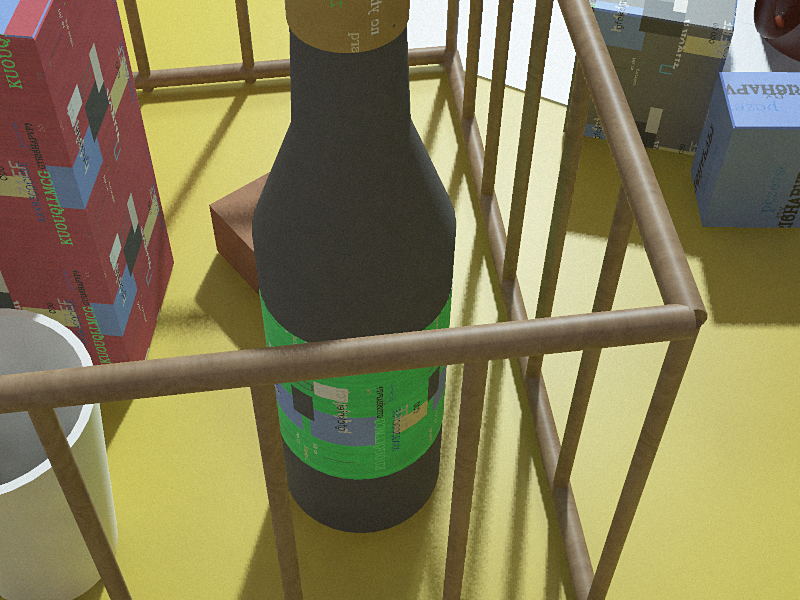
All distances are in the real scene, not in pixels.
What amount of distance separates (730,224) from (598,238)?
6.0 cm

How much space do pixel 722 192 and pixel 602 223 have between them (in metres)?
0.054

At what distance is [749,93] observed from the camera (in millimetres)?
493

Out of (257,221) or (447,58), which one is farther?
(447,58)

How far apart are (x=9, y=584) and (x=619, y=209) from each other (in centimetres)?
23.8

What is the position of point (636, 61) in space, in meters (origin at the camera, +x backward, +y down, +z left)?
(-0.523, -0.106, -0.105)

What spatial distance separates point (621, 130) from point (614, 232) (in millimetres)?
29

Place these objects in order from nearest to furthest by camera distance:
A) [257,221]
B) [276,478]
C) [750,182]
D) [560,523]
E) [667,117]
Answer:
1. [276,478]
2. [257,221]
3. [560,523]
4. [750,182]
5. [667,117]

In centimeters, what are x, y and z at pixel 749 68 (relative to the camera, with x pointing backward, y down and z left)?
(-59.7, -11.8, -17.8)

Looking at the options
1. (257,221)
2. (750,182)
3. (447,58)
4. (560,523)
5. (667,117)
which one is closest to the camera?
(257,221)

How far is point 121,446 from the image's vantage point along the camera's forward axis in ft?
1.500

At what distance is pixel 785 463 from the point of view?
455mm

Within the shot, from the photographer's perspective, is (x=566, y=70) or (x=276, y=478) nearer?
(x=276, y=478)

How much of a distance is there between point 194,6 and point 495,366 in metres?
0.276

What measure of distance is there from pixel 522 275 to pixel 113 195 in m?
0.184

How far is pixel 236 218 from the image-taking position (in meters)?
0.490

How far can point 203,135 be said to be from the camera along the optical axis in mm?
564

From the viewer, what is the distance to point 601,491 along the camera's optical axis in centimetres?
44.7

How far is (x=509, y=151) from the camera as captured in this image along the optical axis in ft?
1.836

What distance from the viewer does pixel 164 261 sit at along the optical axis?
49.6 cm

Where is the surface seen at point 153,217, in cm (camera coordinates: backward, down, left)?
(-47.3, -3.3, 9.9)

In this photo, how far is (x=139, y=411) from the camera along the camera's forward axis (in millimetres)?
467
